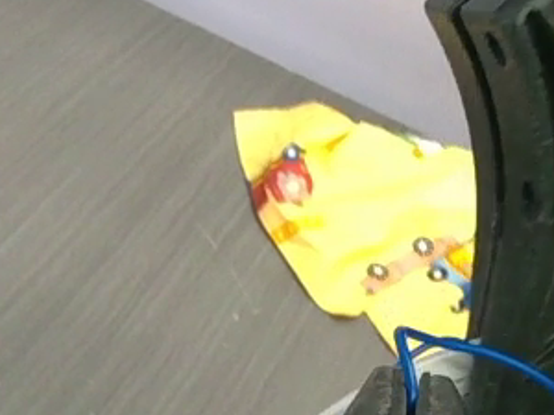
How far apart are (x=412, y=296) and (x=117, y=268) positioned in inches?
9.02

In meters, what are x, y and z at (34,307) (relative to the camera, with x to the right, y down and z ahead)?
(-0.165, 0.071, 0.589)

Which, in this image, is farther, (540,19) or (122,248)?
(122,248)

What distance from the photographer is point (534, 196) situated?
0.16 meters

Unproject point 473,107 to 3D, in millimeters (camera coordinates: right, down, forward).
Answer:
(44, -22, 174)

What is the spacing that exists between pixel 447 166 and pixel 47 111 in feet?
1.12

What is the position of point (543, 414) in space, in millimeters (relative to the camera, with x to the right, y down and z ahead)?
(64, 50, 181)

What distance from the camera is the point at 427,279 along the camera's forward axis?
0.65 metres

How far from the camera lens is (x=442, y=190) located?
68.1 centimetres

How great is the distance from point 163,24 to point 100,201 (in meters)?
0.25

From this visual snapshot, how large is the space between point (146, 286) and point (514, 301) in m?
0.47

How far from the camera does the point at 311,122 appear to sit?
72.3cm

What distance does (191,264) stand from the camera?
2.085 ft

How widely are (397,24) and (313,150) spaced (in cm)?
16.6

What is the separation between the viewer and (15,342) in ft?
1.86

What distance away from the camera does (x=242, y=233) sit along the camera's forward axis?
66.7 centimetres

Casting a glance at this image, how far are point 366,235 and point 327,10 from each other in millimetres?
256

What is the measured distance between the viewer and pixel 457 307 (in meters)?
0.63

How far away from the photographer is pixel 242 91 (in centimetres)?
78.9
